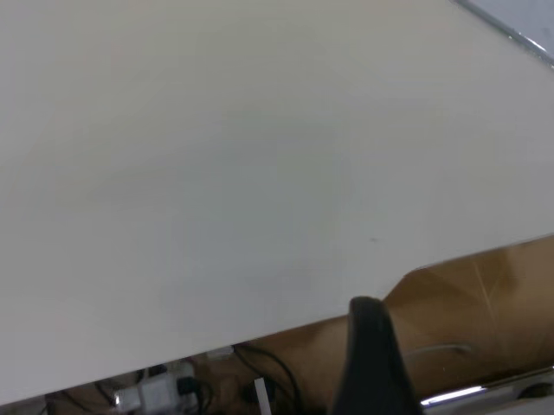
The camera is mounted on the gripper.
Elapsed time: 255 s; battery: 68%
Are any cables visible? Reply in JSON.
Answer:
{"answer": "yes"}
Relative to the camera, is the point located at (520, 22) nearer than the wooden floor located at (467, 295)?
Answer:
yes
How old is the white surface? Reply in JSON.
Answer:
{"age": null, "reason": "can't tell from the photo"}
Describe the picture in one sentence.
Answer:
A large, plain white surface fills most of the view, with a brown floor, some cables and a dark gripper part along the bottom.
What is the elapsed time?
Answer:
255 s
